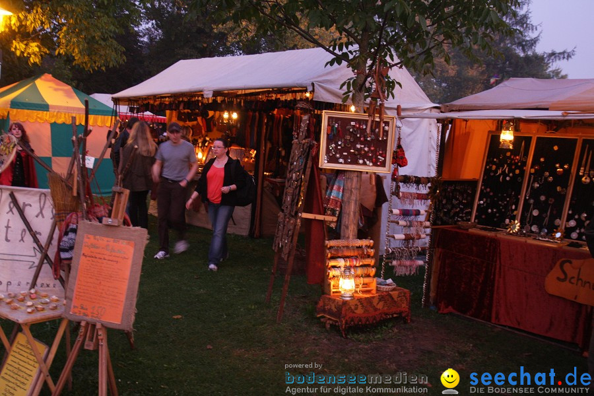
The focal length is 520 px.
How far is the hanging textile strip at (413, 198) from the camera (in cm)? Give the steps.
Edge pixels: (398, 197), (429, 198)
Actual size ~ 36.4 cm
Apparent size = sqrt((429 - 398)**2 + (198 - 197)**2) = 31 px
Distance from the camera = focal length * actual size / apparent size = 520 * 36.4 / 31 = 610.6 cm
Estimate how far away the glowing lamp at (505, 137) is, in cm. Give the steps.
Edge pixels: (507, 121), (505, 149)
Actual size ~ 30.0 cm
Apparent size = sqrt((507 - 505)**2 + (149 - 121)**2) = 28 px
Distance from the camera = focal length * actual size / apparent size = 520 * 30.0 / 28 = 557.1 cm
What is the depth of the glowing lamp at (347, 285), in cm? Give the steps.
Edge pixels: (347, 266), (346, 299)
Actual size ~ 30.7 cm
Apparent size = sqrt((347 - 346)**2 + (299 - 266)**2) = 33 px
Distance from the camera = focal length * actual size / apparent size = 520 * 30.7 / 33 = 483.8 cm
